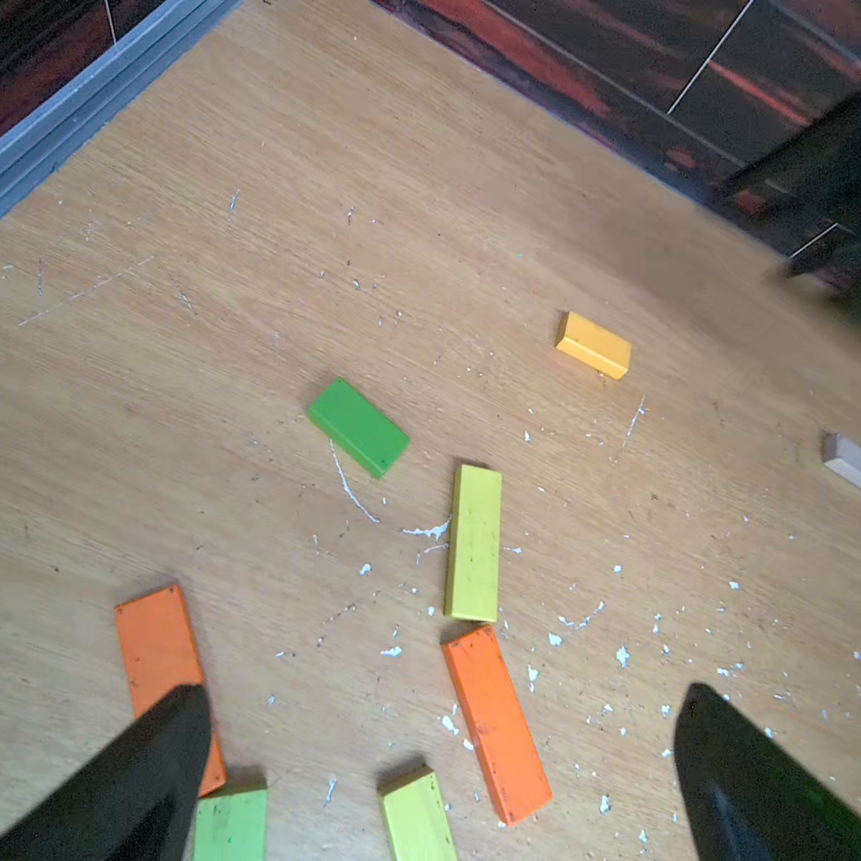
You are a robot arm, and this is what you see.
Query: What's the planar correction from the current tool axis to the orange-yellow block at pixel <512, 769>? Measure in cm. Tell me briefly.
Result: You'd move 4.3 cm right and 17.6 cm down.
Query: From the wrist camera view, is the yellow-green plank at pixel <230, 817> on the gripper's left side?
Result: yes
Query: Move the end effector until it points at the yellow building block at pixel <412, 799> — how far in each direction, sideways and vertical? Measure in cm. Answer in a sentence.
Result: In the wrist camera view, aligning the jaws with the yellow building block at pixel <412, 799> takes a move of 1.0 cm left and 17.1 cm down.
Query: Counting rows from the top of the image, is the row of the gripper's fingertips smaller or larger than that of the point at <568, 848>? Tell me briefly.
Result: The row number is smaller for the gripper's fingertips.
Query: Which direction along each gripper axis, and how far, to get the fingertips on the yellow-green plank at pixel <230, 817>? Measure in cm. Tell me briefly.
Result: You'd move 8.9 cm left, 15.1 cm down and 5.7 cm forward.
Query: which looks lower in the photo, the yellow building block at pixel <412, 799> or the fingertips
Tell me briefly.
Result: In the photo, the yellow building block at pixel <412, 799> appears lower than the fingertips.
